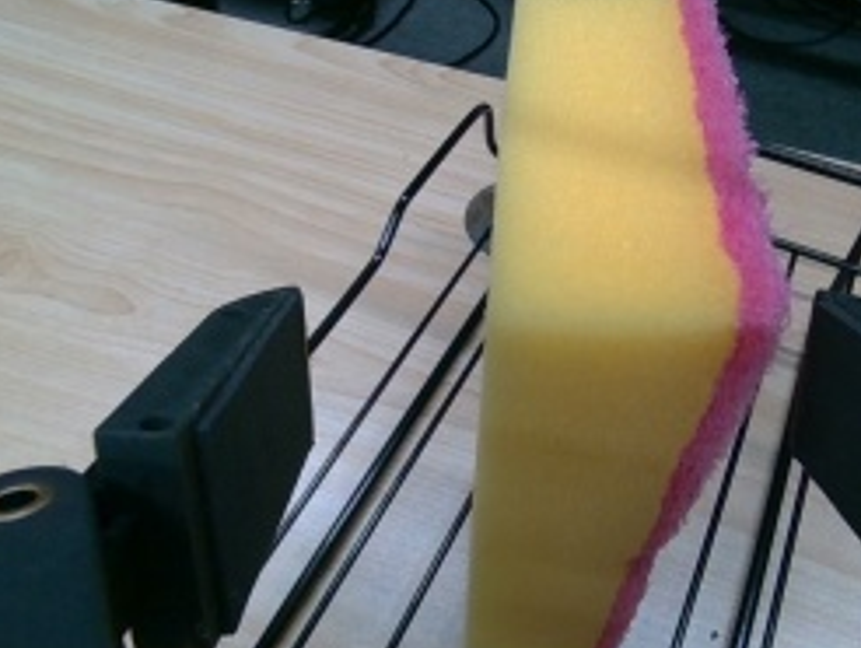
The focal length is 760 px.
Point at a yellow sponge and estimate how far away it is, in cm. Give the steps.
Position in the image: (610, 316)
Endpoints: (487, 311), (777, 330)
Span in the image = √((777 - 487)² + (330 - 311)²) = 291 px
Real span ≈ 2.9 cm
Depth = focal length × real span / span in the image = 760 × 2.9 / 291 = 7.6 cm
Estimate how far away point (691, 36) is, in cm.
10.6
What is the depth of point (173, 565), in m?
0.073
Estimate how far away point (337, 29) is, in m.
1.586
